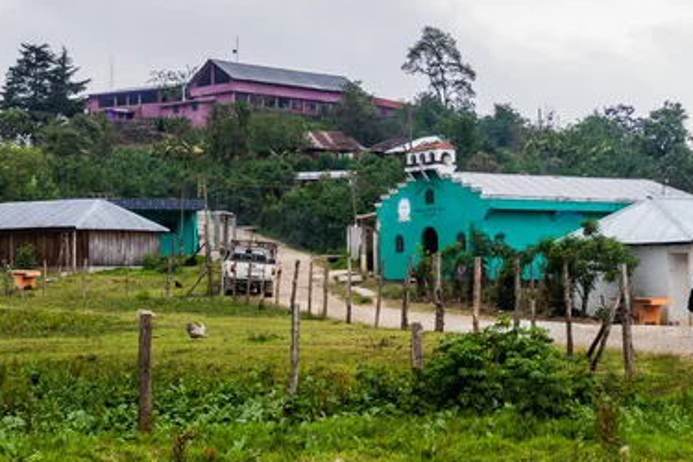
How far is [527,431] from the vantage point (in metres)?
11.0

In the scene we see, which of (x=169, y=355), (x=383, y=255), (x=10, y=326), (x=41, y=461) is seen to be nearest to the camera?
(x=41, y=461)

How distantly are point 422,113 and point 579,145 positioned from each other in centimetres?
1617

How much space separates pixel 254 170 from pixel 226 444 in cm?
5118

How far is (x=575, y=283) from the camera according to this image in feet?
97.6

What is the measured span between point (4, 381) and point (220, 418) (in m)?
4.19

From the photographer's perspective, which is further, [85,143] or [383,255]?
[85,143]

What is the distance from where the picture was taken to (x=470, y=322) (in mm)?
26531

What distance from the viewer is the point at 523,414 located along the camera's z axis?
11.5m

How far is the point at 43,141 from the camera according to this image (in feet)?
230

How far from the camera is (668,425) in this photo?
12.0 meters

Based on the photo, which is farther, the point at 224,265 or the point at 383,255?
the point at 383,255

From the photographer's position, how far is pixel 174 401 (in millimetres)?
13046

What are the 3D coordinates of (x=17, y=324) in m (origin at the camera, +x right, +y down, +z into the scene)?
(-7.68, 2.18, 23.80)

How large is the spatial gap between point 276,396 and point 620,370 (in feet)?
19.0

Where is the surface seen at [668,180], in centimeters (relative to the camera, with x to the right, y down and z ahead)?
(1814, -287, 5803)

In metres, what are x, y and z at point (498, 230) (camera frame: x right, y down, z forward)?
(5.65, -0.03, 38.26)

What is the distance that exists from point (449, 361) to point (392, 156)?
52756mm

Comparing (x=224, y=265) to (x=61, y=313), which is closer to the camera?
(x=61, y=313)

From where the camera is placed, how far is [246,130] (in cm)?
6469

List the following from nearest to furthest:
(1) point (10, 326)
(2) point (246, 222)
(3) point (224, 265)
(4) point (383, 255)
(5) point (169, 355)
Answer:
(5) point (169, 355) → (1) point (10, 326) → (3) point (224, 265) → (4) point (383, 255) → (2) point (246, 222)

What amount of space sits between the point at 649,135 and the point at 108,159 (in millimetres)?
34239

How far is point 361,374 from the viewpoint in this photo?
13.6 metres
